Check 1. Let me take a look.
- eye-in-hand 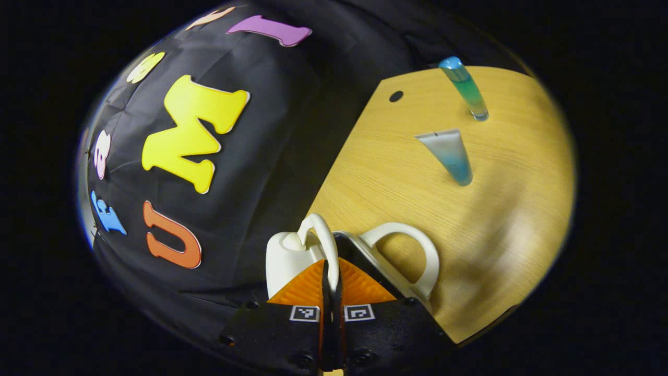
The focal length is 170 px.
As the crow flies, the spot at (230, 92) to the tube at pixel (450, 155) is forty-nine centimetres.
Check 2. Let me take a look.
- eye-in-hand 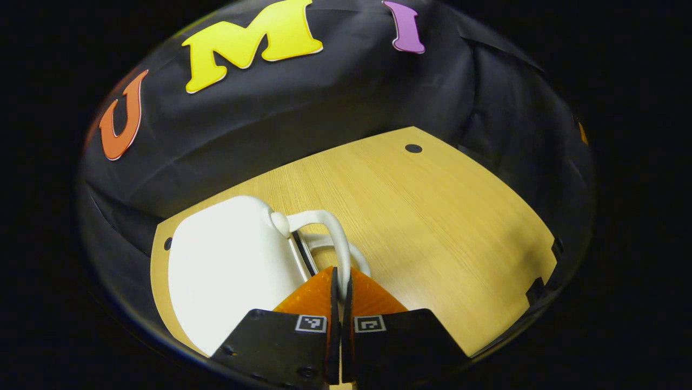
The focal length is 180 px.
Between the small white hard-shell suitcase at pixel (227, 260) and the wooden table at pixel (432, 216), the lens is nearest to the small white hard-shell suitcase.
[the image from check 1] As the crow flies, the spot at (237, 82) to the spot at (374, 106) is forty-one centimetres.
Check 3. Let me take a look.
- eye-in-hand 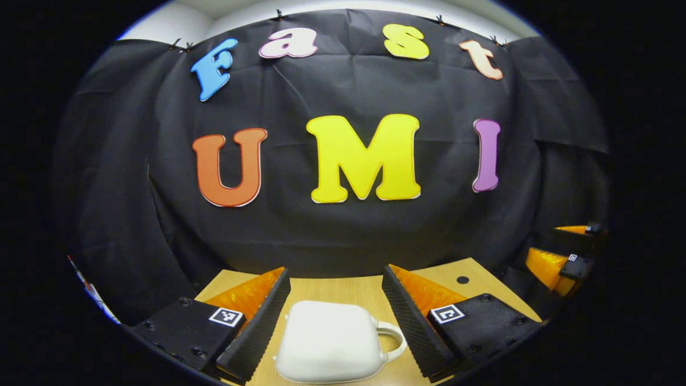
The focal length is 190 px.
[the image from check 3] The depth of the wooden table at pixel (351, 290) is fifty-three centimetres.
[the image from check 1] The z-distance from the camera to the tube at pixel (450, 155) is thirteen centimetres.
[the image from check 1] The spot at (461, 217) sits seventeen centimetres from the camera.
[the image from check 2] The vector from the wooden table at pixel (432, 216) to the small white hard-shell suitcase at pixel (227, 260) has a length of thirty-one centimetres.
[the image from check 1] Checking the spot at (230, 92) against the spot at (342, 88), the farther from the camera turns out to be the spot at (342, 88).
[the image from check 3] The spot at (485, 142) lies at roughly fifty centimetres from the camera.
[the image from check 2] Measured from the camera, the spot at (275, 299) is twelve centimetres away.
